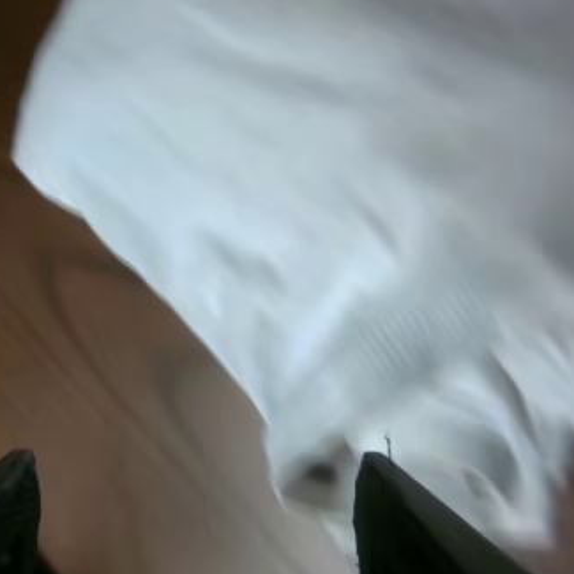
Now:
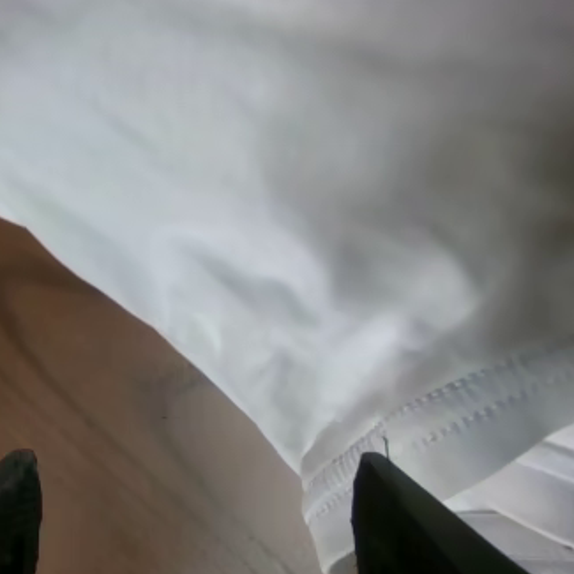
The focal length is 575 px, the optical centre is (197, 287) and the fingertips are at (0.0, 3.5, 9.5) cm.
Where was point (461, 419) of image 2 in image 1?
[384, 368]
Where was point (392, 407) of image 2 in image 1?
[338, 361]
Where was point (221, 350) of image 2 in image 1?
[218, 316]
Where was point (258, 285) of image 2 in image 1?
[249, 261]
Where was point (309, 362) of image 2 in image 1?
[282, 326]
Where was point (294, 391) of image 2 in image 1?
[269, 351]
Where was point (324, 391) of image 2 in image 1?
[291, 350]
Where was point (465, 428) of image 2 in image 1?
[386, 375]
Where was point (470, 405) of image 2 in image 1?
[391, 356]
